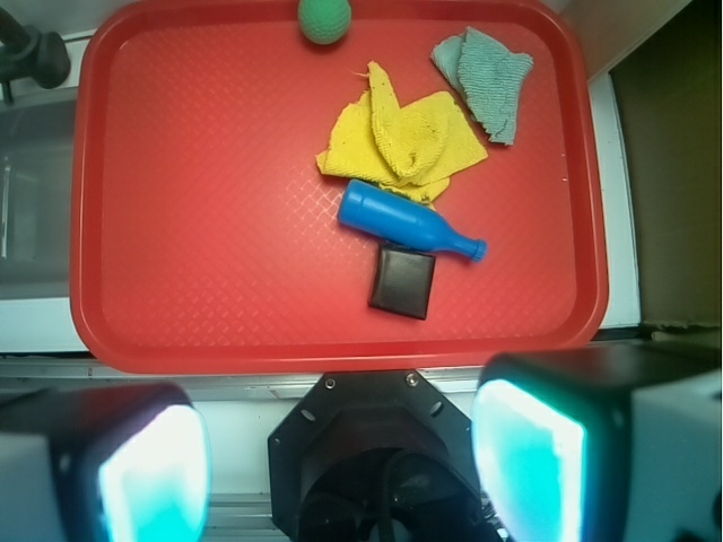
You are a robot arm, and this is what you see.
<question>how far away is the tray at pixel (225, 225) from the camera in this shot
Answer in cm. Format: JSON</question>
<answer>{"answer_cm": 28.8}</answer>
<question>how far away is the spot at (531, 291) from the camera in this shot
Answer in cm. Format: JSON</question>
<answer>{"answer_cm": 29.0}</answer>
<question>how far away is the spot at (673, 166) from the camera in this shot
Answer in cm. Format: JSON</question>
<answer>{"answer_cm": 25.5}</answer>
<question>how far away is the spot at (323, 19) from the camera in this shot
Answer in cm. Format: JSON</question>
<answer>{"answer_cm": 27.1}</answer>
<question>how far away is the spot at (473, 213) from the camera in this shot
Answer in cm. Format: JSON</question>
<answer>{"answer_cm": 29.2}</answer>
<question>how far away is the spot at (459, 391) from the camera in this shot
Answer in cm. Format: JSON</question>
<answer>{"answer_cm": 28.6}</answer>
